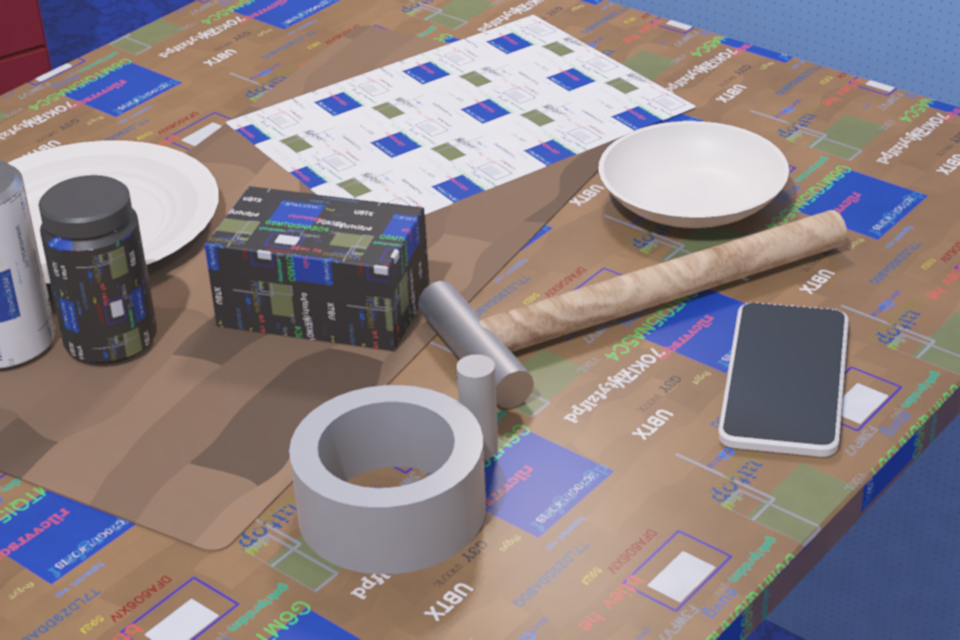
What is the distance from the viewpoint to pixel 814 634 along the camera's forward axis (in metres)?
1.99

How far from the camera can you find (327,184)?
132.1cm

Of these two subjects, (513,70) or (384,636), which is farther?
(513,70)

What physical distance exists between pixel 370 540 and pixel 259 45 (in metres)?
0.66

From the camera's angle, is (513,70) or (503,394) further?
(513,70)

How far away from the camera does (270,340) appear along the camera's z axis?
3.817 ft

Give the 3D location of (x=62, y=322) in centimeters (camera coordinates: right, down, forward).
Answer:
(-26.2, 0.2, 113.7)

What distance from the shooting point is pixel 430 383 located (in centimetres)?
112.2

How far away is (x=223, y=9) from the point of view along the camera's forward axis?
1.58m

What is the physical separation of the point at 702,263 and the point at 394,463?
25.7cm

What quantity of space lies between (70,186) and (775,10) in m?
0.75

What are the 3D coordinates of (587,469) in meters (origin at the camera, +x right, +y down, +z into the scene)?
(0.062, 0.086, 1.048)

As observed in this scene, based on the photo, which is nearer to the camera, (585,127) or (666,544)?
(666,544)

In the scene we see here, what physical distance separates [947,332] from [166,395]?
1.611 feet

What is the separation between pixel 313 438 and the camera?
1004 millimetres

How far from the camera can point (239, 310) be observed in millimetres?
1164

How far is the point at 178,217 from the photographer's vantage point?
127.3 centimetres
